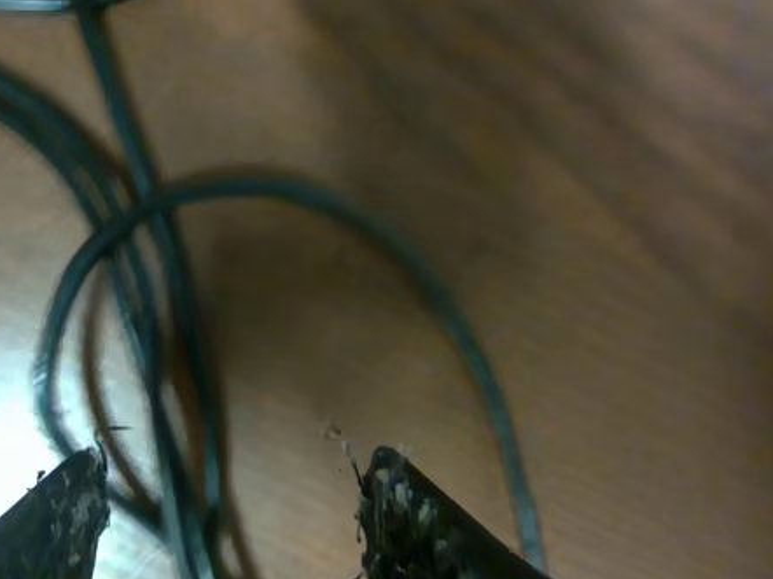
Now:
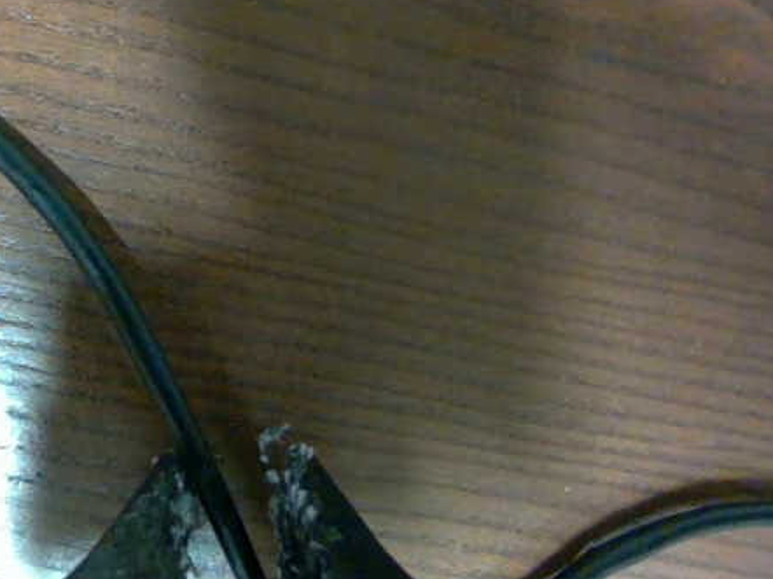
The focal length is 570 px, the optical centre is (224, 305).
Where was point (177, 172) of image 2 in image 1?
[542, 366]
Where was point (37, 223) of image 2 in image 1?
[461, 376]
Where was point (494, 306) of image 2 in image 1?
[696, 485]
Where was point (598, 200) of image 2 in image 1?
[771, 437]
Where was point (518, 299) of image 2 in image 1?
[711, 484]
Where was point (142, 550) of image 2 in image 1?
on the gripper
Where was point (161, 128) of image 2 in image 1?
[540, 340]
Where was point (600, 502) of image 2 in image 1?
out of view
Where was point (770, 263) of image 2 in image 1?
out of view
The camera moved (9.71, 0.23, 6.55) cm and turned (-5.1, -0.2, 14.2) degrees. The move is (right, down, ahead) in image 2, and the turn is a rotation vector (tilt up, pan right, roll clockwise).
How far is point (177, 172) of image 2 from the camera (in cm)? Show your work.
Same point in image 1: (542, 366)
Lens distortion: small
Without the rotation = (542, 366) rotated by (5.1, 0.2, -14.2) degrees = (544, 235)
Shift in x = 544 - 177 = 367 px
Pixels from centre = 544 - 224 = 320 px
Depth = (focal length × move right - pixels from centre × move ahead) / shift = (570 × 9.71 - 320 × 6.55) / 367 = (5534.7 - 2096) / 367 = 3438.7 / 367 = 9.4 cm
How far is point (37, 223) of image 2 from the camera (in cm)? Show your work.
Same point in image 1: (461, 376)
Lens distortion: small
Without the rotation = (461, 376) rotated by (5.1, 0.2, -14.2) degrees = (467, 265)
Shift in x = 467 - 37 = 430 px
Pixels from centre = 467 - 224 = 243 px
Depth = (focal length × move right - pixels from centre × move ahead) / shift = (570 × 9.71 - 243 × 6.55) / 430 = (5534.7 - 1591.65) / 430 = 3943.05 / 430 = 9.2 cm
